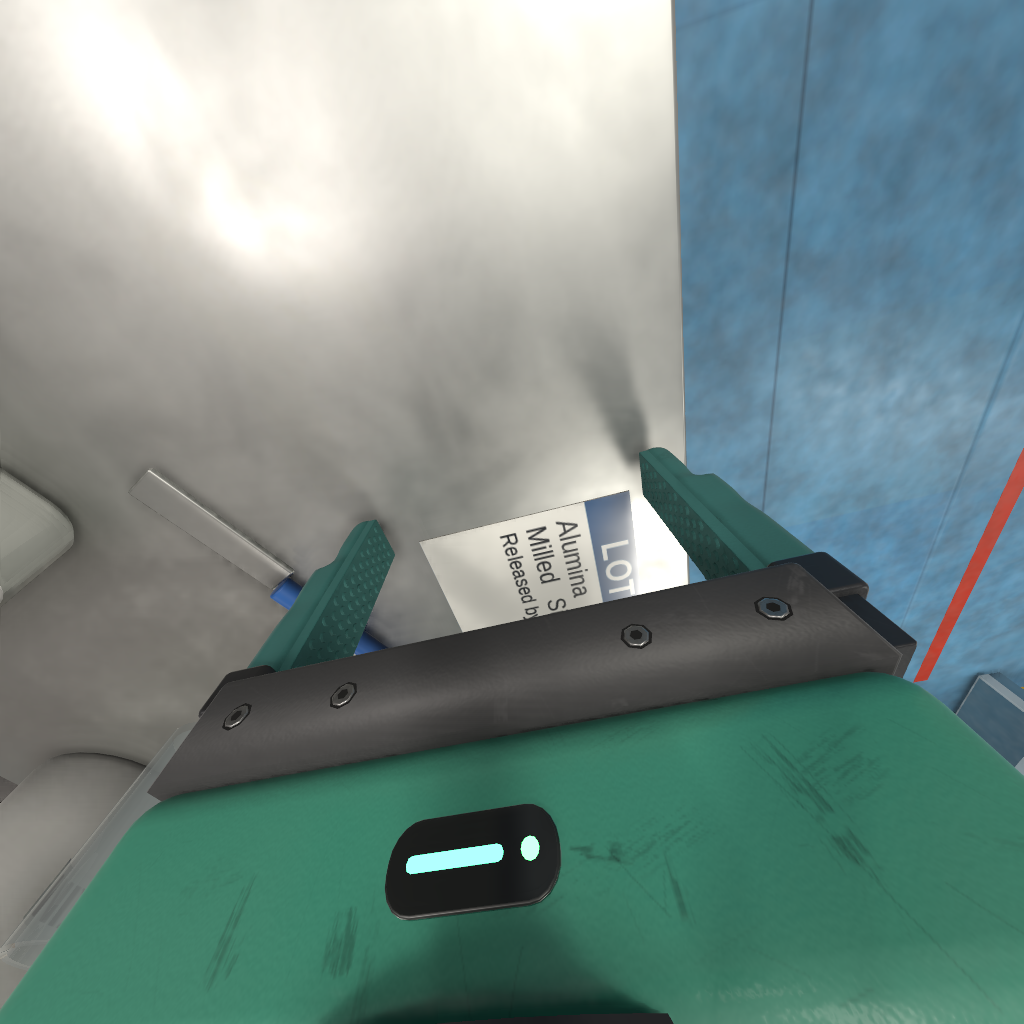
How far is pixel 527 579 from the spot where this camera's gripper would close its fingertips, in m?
0.050

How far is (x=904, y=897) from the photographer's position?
2.9cm

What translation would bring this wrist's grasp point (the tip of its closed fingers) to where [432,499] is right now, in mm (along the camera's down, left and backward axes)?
(-3, 34, -8)

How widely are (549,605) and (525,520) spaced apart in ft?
0.182

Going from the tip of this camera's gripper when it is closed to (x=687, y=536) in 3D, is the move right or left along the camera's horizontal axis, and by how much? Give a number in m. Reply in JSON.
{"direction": "right", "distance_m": 0.055}

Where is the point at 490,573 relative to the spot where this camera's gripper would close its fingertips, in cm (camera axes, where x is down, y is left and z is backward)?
(3.3, 0.9, -2.9)

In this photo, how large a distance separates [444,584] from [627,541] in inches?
3.70

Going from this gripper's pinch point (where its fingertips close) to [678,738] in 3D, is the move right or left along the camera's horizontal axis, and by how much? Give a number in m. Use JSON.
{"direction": "right", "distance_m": 0.021}

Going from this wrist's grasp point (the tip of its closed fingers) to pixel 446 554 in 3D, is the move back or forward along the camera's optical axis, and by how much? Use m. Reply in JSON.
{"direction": "forward", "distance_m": 0.023}

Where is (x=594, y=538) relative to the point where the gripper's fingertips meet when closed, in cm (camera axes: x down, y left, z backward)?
(1.5, -4.1, -2.1)

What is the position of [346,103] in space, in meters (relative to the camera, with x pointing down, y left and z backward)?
(-0.113, 0.046, -0.099)

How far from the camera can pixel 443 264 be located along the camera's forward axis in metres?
0.118

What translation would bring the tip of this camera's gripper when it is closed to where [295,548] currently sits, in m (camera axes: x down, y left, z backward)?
(0.020, 0.102, -0.019)

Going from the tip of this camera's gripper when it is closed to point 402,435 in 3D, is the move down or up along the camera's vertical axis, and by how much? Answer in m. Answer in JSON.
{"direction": "up", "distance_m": 0.029}

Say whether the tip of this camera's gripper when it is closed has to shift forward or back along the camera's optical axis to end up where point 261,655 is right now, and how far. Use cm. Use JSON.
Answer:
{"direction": "back", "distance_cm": 5.6}

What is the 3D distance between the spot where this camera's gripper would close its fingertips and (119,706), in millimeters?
286

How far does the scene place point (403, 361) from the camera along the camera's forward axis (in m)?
0.132

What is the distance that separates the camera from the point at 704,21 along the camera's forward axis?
25.59 inches

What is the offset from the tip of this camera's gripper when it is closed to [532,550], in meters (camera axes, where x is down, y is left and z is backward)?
(0.021, -0.011, -0.023)

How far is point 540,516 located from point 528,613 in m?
0.062
